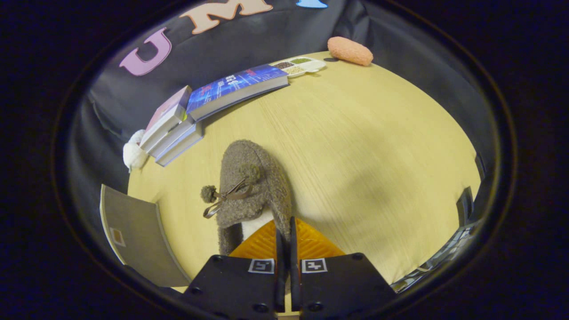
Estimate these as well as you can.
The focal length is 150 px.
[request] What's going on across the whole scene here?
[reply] A wide-angle camera looks over a light wood-grain tabletop, with a dark gripper at the bottom close to a fuzzy brown slipper-like item. Books and a pinkish-orange rounded object sit toward the back of the table. Behind them hangs dark fabric with colourful letter shapes on it, including a U and an M.
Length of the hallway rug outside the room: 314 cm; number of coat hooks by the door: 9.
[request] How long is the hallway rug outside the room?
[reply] 314 cm
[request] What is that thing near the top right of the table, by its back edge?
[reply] It's a pinkish-orange, rounded oblong object.
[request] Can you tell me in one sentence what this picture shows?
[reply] A gripper reaches toward a fuzzy brown slipper-like item with pom-poms on a light wooden table, with books and a few other objects around it.
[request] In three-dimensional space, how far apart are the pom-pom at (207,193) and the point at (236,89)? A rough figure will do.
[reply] Around 279 millimetres.
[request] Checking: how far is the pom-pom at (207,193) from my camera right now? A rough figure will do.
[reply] Around 141 millimetres.
